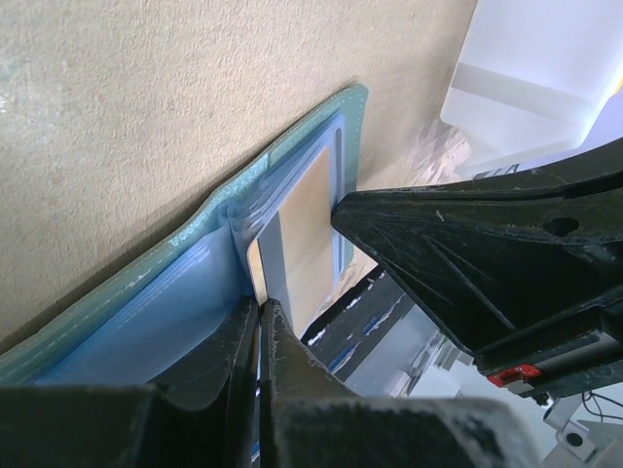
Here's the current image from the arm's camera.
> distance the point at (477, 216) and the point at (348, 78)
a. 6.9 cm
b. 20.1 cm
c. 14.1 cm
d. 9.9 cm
a. 6.9 cm
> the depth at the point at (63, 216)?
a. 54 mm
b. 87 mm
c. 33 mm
b. 87 mm
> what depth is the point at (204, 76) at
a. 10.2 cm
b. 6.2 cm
a. 10.2 cm
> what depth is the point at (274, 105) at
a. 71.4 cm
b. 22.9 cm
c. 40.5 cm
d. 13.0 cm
d. 13.0 cm
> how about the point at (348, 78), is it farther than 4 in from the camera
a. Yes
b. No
a. Yes
